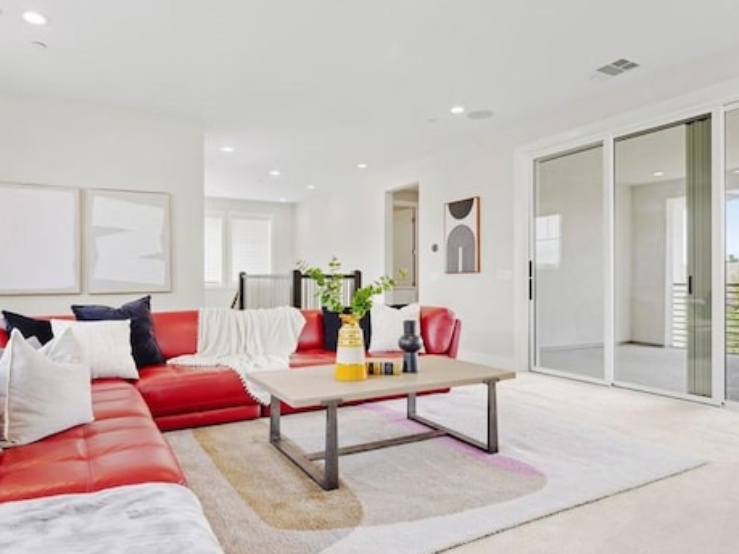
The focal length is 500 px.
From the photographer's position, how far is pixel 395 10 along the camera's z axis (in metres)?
3.16

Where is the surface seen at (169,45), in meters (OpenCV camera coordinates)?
(-1.44, -1.66, 3.57)

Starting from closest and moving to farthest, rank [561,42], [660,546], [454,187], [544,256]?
[660,546], [561,42], [544,256], [454,187]

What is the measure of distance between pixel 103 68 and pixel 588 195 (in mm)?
4416

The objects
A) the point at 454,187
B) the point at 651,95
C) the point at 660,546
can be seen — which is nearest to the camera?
the point at 660,546

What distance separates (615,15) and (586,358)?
9.82 ft

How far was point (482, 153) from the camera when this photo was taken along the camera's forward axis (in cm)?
595

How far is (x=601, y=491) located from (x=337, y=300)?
1.58m

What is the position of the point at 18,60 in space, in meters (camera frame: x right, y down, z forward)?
(-2.68, -1.65, 3.73)

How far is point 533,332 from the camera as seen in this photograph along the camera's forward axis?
5408mm

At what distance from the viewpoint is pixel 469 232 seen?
6.08 m

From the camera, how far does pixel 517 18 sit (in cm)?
331

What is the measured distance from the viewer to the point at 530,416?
11.7 ft

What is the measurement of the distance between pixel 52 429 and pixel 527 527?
1897 mm

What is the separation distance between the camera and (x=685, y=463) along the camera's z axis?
2.70 metres

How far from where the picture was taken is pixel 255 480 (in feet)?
7.78

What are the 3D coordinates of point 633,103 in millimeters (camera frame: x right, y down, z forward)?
(2253, -1480, 4462)

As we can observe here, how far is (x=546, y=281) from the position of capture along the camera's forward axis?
534cm

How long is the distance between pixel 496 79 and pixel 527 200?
1529 millimetres

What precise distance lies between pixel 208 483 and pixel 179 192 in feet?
11.9

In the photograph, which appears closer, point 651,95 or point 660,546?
point 660,546

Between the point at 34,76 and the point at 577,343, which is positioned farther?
the point at 577,343

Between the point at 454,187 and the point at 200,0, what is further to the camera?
the point at 454,187
